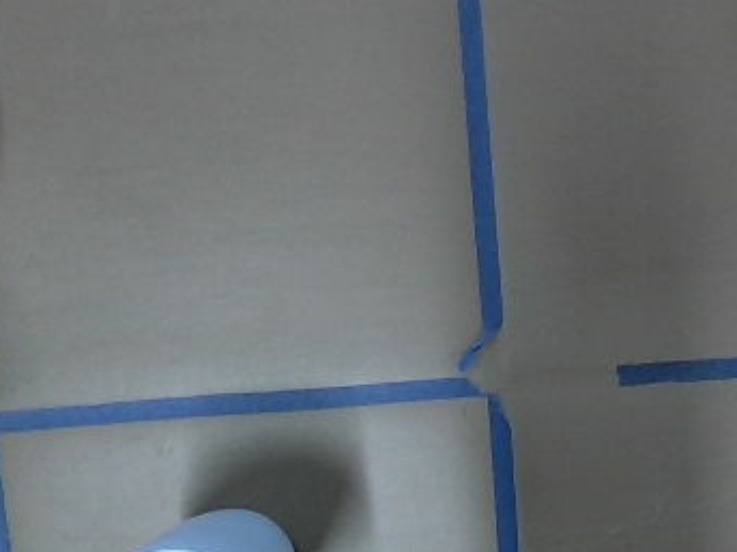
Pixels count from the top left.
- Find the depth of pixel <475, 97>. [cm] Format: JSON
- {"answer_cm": 45.1}
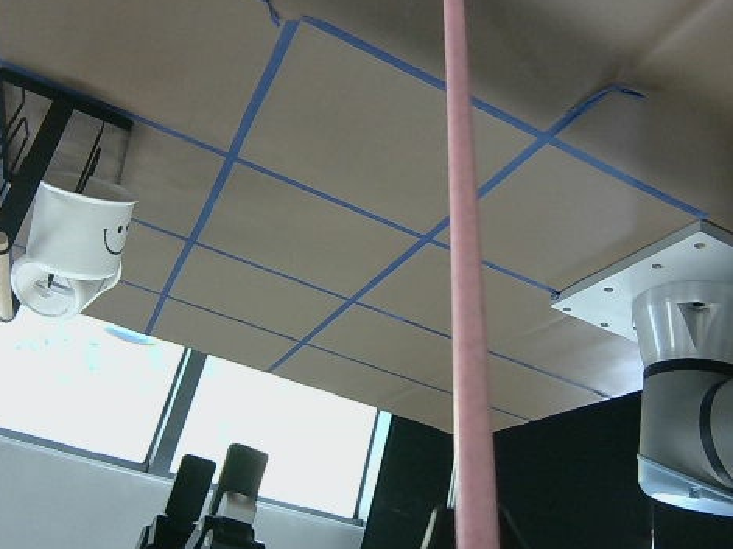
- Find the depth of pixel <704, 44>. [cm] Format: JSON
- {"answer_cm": 50.7}
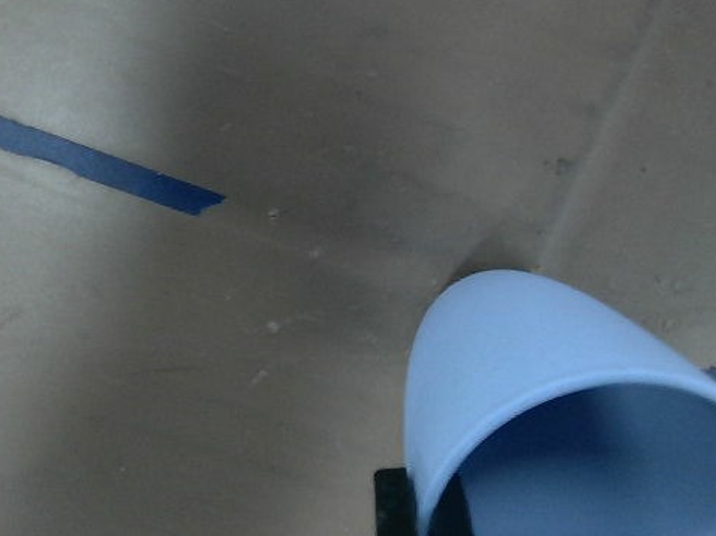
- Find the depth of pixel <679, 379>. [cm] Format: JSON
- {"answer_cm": 13.0}
